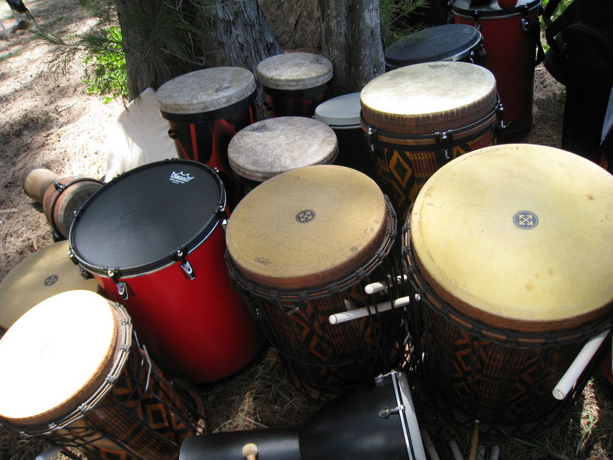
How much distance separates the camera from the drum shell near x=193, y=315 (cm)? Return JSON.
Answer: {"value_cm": 146.4}
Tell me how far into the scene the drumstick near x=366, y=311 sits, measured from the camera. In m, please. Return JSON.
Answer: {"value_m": 1.252}
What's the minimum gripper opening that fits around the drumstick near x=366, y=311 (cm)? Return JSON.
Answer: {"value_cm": 2.0}
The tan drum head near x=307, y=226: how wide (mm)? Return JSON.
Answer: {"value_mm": 351}
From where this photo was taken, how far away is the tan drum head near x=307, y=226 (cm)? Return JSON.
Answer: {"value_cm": 127.5}
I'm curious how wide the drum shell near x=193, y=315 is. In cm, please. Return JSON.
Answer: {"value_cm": 34.9}
